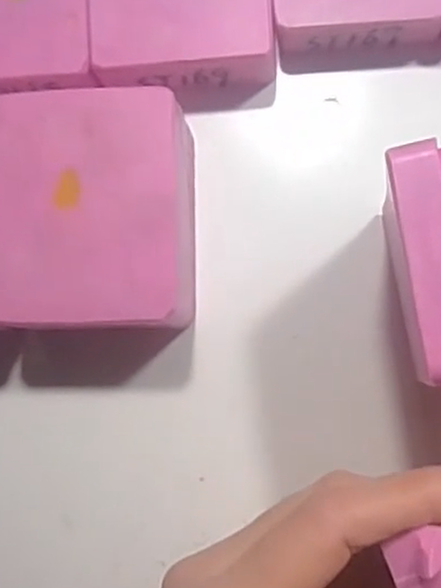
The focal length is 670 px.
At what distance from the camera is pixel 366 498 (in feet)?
0.482

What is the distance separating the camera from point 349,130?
0.742 feet

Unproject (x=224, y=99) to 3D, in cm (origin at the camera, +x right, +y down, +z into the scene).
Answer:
(0.2, -6.5, 23.2)

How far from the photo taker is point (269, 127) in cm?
23.2

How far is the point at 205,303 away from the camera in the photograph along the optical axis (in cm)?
22.6

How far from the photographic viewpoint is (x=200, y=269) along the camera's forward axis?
0.748ft

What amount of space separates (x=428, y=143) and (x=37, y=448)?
160 mm

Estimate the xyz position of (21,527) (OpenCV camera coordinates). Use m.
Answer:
(-0.068, 0.080, 0.230)

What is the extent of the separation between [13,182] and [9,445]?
0.296ft

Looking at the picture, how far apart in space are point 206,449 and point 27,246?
85 millimetres

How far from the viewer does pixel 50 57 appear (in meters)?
0.225

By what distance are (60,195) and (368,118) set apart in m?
0.103

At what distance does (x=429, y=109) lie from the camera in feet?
0.729

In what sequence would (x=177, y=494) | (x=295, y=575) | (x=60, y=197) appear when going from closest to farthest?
(x=295, y=575)
(x=60, y=197)
(x=177, y=494)

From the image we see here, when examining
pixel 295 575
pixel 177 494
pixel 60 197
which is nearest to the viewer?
pixel 295 575

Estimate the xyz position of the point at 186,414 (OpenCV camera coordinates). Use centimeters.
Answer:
(-1.1, 4.1, 22.4)

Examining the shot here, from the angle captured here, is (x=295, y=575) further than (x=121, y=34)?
No

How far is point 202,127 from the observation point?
23.3cm

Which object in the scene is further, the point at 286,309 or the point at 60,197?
the point at 286,309

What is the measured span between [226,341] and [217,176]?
0.183 ft

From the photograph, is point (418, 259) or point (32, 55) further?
point (32, 55)

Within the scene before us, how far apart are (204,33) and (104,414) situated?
0.127m

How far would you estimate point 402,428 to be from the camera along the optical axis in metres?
0.213
